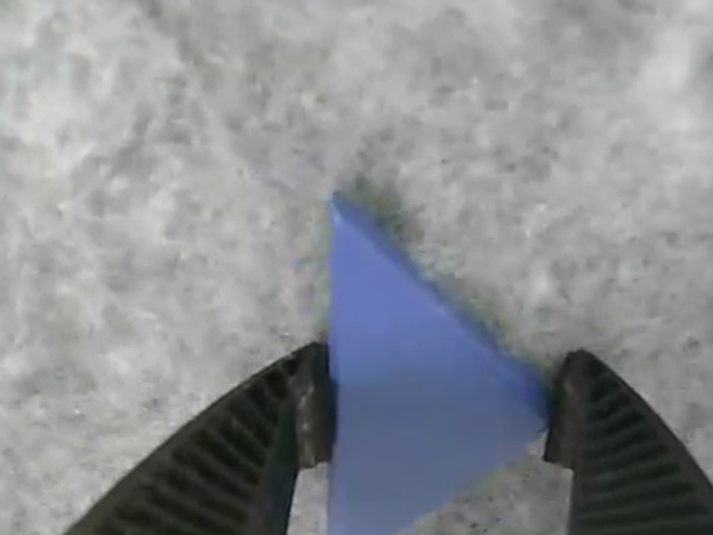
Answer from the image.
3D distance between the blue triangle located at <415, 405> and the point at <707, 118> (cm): 5.7
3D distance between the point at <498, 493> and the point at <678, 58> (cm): 7.5
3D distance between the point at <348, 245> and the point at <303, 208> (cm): 0.9
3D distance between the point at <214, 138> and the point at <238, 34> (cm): 1.4
